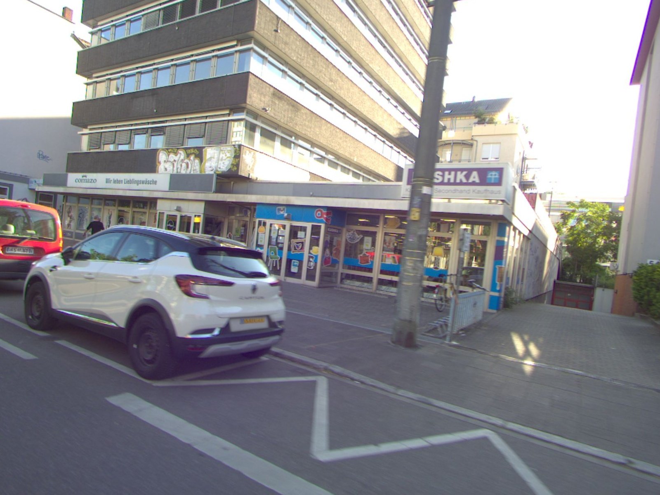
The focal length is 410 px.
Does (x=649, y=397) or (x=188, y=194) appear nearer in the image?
(x=649, y=397)

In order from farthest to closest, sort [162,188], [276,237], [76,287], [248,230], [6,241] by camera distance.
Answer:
[162,188], [248,230], [276,237], [6,241], [76,287]

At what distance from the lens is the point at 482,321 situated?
35.7 ft

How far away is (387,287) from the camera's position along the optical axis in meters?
16.6

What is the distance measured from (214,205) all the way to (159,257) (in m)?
13.6

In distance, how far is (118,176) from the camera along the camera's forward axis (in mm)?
20949

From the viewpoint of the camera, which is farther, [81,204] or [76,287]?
[81,204]

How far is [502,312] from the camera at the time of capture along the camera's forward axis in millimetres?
12592

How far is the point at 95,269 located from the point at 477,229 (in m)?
16.1

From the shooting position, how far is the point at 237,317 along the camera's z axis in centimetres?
446

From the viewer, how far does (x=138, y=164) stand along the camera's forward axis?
830 inches

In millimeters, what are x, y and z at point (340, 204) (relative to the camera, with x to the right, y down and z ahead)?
(359, -1364, 13651)

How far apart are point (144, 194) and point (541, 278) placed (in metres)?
23.0

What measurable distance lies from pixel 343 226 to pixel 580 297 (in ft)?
108

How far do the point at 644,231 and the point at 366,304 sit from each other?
14.5 m

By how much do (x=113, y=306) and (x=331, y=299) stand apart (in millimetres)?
8227

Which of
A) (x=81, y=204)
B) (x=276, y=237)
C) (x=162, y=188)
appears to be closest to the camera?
(x=276, y=237)

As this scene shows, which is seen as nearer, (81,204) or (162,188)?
(162,188)

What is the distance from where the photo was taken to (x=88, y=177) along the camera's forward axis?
22.5 meters

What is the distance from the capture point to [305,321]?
8.75 metres

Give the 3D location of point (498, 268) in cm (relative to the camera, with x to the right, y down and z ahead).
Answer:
(514, 62, 1247)

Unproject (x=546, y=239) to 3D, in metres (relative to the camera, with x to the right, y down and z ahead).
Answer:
(13.20, -0.46, 25.01)

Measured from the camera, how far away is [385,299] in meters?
13.5
